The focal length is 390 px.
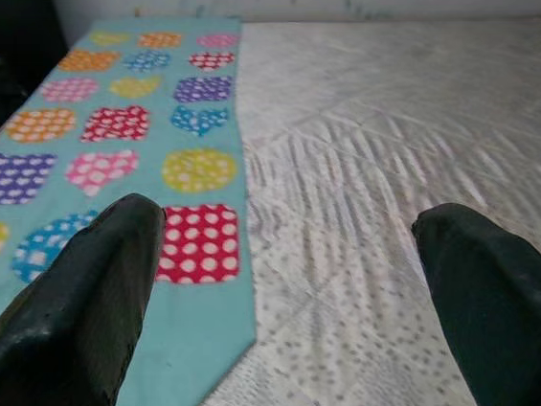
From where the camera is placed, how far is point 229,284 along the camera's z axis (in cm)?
49.4

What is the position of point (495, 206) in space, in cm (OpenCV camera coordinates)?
(34.8, 0.5, 61.5)

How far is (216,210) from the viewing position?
0.598 meters

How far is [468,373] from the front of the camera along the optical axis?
0.082 m

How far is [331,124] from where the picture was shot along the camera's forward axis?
0.803 meters

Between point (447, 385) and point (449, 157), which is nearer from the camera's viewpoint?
point (447, 385)

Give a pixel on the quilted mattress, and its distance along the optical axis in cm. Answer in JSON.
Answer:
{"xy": [363, 167], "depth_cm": 68.9}

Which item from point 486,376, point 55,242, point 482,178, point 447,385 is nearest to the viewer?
point 486,376

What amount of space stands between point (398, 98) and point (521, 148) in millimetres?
272

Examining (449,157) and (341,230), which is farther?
(449,157)

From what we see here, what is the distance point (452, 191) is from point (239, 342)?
0.424 meters

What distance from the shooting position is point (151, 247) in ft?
0.297

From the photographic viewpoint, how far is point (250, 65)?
103.3 centimetres

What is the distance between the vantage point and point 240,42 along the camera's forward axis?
1.167 metres

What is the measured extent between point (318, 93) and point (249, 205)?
42.2 centimetres

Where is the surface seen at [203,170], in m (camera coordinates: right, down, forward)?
(-0.116, -0.056, 0.674)

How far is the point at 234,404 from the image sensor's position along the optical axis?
1.277 ft

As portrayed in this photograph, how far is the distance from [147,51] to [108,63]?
0.404 ft
